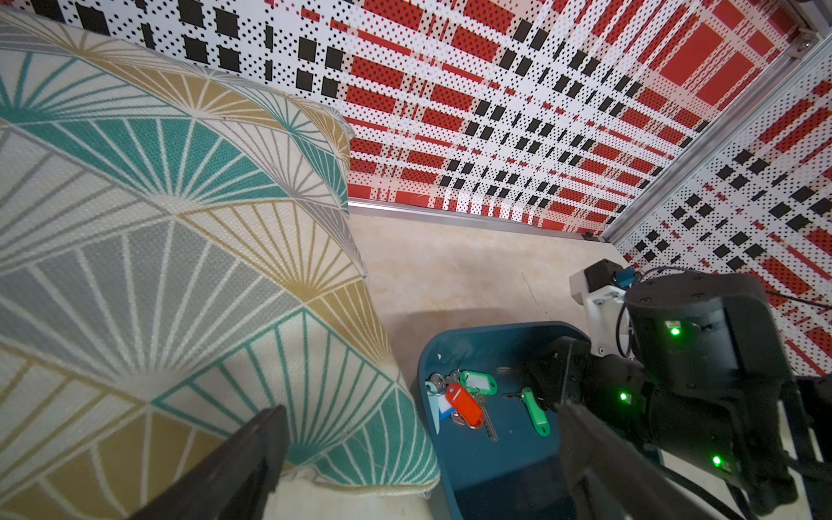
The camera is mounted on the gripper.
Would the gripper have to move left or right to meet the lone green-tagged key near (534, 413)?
Right
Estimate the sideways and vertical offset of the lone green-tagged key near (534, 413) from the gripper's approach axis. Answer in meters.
Right by 0.130 meters, then down by 0.212 meters
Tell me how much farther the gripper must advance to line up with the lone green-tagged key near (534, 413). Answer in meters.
0.160 meters
